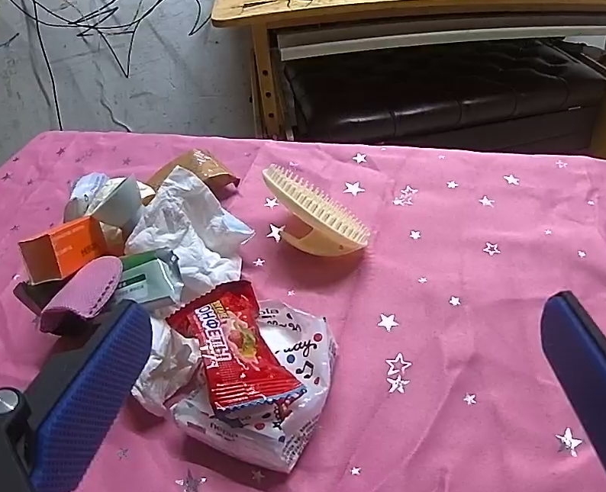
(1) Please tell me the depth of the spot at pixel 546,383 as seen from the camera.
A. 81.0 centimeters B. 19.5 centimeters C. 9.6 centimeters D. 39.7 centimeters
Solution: B
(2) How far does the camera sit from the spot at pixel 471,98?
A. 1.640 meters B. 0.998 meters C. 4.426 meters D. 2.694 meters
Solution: B
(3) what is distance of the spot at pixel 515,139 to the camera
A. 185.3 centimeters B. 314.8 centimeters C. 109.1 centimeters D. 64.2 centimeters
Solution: C
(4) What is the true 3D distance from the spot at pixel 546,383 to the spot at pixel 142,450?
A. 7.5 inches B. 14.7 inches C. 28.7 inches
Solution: A
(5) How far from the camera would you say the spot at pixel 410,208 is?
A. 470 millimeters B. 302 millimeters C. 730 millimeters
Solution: B
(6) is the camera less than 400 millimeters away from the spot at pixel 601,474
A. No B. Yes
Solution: B
